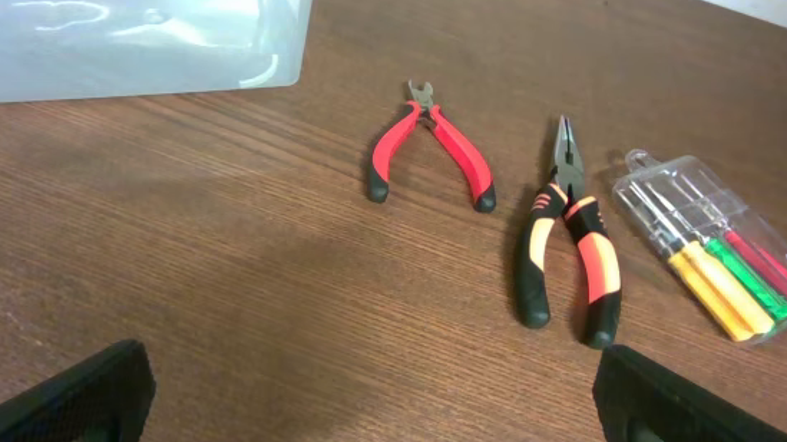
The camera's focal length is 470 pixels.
### Suppose the screwdriver pack located at [749, 277] gets bumped rightward in the photo. Does that move it toward the centre?
no

### Which direction, right or left, would the screwdriver pack located at [749, 277] travel in this view if relocated farther from the gripper on the same side?
right

